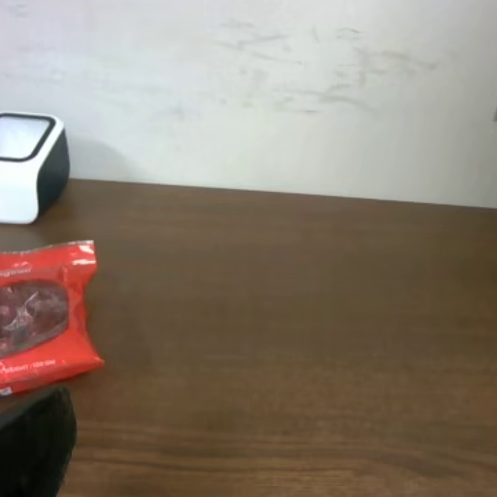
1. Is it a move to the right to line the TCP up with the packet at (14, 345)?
No
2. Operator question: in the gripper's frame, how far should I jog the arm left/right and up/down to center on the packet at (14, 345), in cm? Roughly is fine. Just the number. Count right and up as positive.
[-18, -11]
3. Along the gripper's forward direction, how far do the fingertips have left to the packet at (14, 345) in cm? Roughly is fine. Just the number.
17
